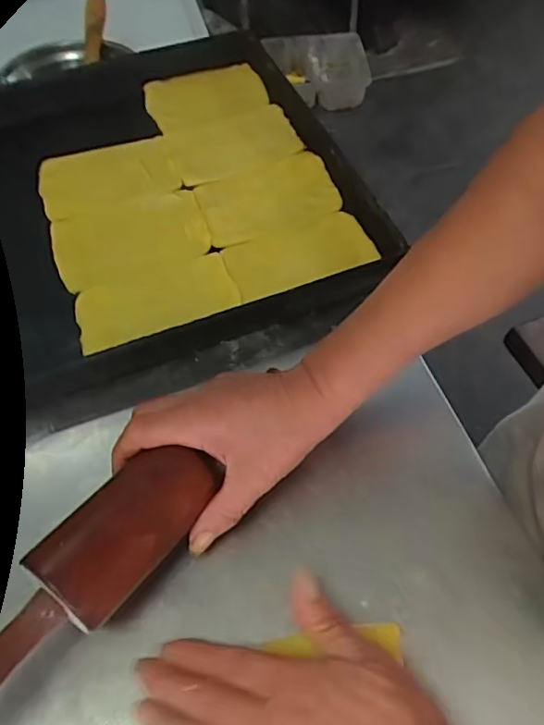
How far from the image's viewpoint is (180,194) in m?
0.57

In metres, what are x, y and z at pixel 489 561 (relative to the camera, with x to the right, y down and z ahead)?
(0.155, 0.141, 0.396)

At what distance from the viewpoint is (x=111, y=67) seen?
64.7cm

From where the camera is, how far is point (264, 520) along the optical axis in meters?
0.40

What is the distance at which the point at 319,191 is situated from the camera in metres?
0.58

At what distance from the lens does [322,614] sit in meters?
0.33

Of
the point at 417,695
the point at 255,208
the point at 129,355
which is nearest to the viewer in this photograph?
the point at 417,695

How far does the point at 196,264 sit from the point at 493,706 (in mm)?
422

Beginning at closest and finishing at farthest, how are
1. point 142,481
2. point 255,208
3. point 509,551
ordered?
1. point 142,481
2. point 509,551
3. point 255,208

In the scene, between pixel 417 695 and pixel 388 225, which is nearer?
pixel 417 695

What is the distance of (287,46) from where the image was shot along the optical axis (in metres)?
1.95

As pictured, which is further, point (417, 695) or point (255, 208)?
point (255, 208)

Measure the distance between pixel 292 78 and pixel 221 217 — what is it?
5.009ft

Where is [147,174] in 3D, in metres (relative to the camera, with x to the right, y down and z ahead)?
(-0.128, -0.193, 0.572)

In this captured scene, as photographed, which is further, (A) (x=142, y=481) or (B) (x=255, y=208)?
(B) (x=255, y=208)

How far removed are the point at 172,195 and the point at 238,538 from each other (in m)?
0.35

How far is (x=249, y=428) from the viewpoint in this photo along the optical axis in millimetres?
369

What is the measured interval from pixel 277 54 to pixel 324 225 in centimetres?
174.5

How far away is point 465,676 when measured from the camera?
36.4 centimetres

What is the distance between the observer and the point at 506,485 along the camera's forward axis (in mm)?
519

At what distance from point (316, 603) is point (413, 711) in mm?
74

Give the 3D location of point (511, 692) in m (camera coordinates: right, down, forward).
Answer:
(0.154, 0.212, 0.358)

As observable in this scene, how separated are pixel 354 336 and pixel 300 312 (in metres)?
0.13
